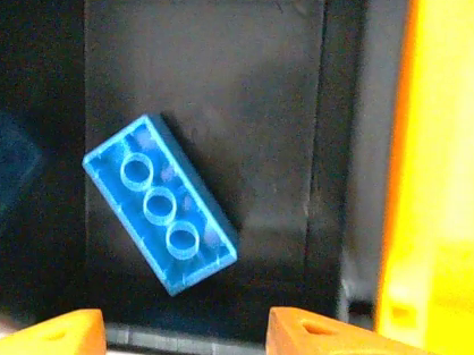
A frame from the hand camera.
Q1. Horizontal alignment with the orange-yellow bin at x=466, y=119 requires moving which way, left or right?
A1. right

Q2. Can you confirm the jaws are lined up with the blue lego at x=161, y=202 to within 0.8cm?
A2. No

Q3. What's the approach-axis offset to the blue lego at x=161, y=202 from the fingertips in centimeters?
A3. 8.4

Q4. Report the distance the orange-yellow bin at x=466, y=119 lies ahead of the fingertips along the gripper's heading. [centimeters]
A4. 9.1

